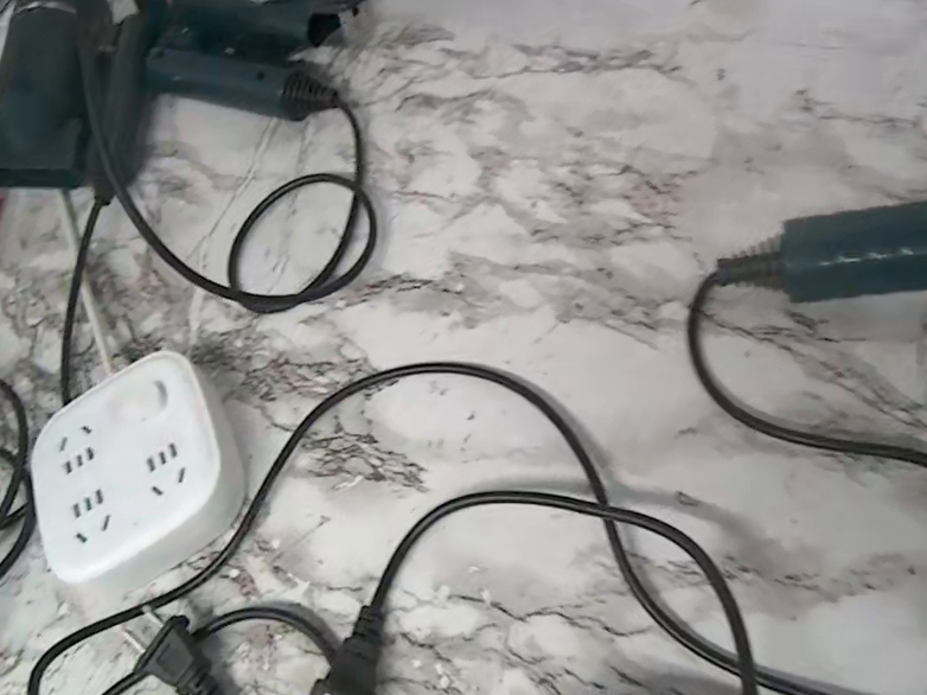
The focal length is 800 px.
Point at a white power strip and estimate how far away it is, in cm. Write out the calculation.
Location: (138, 469)
Opposite edges: (37, 535), (225, 420)
Apparent size = √((225 − 37)² + (535 − 420)²) = 220 px
Real size ≈ 10.8 cm
Depth = focal length × real size ÷ apparent size = 800 × 10.8 ÷ 220 = 39.3 cm
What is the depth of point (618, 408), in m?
0.361
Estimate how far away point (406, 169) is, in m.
0.470
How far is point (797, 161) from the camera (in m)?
0.391
